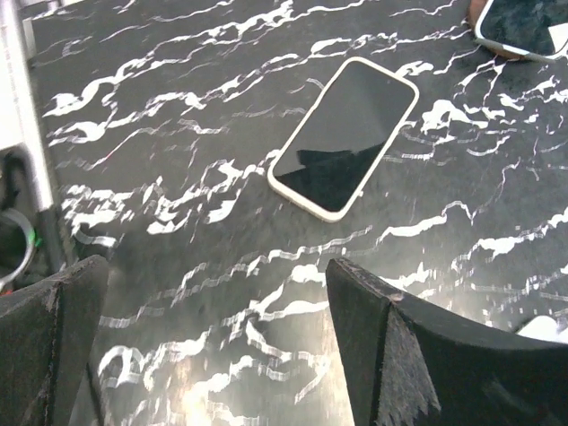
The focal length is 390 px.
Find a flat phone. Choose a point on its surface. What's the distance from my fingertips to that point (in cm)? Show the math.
Where the fingertips would meet: pixel (215, 265), depth: about 14.9 cm
Flat phone: pixel (343, 135), depth: about 34.8 cm
Forward = object depth - fingertip depth = 34.8 - 14.9 = 19.9 cm
Right of the fingertips: about 10.4 cm
Down from the fingertips: about -9.2 cm
Total distance = sqrt(forward^2 + right^2 + down^2) = sqrt(19.9^2 + 10.4^2 + (-9.2)^2) = 24.3 cm
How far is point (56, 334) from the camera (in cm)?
10.6
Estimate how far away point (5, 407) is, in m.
0.081
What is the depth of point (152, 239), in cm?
34.1
